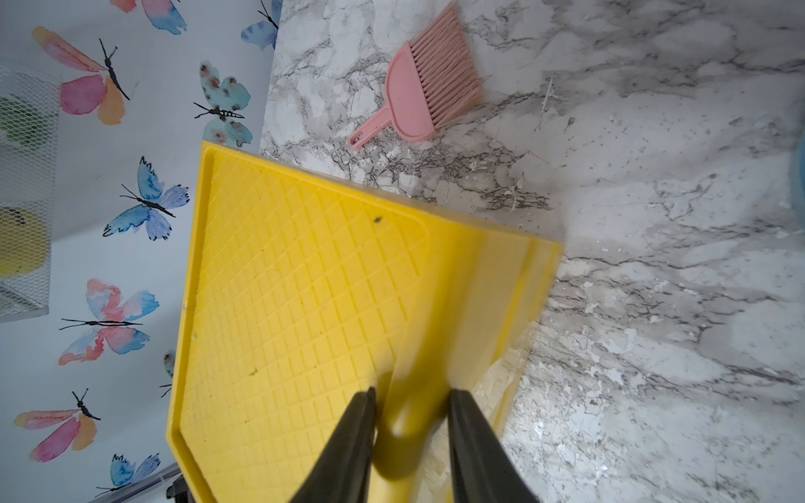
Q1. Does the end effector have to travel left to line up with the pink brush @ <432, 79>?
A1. No

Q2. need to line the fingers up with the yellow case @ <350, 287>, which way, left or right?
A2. left

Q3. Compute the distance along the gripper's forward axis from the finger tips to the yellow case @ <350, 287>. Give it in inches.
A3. 0.9

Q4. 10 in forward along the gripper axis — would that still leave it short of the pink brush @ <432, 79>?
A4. Yes

